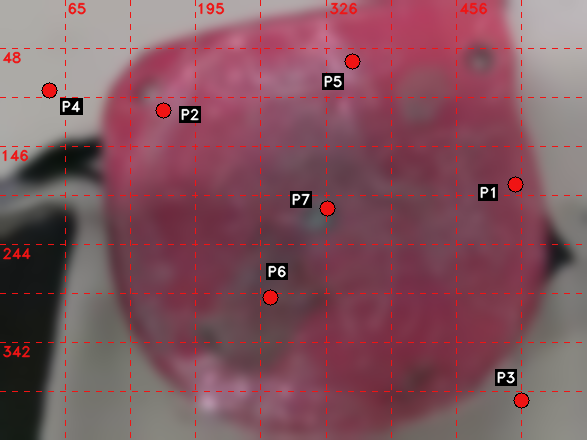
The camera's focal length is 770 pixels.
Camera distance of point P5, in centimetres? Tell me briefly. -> 10.0 cm from the camera.
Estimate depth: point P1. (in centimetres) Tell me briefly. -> Approximately 9.7 cm.
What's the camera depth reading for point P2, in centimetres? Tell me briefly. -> 10.0 cm.
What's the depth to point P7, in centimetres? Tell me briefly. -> 9.7 cm, roughly.
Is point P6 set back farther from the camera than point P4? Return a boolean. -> false
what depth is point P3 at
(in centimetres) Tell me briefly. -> 10.6 cm or so.
